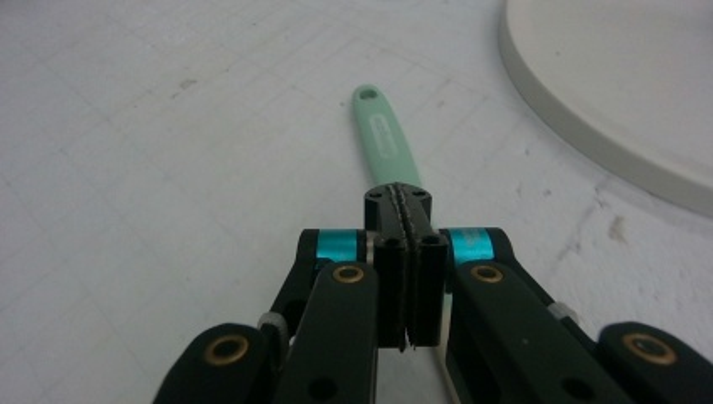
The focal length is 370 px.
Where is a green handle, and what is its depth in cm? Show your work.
Pixel: (382, 140)
Edges: (362, 146), (403, 131)
Span in pixels = √((403 − 362)² + (146 − 131)²) = 44 px
True span ≈ 1.8 cm
Depth = focal length × true span / span in pixels = 370 × 1.8 / 44 = 15.1 cm
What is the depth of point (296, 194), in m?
0.145
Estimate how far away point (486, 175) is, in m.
0.143
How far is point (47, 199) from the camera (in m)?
0.153
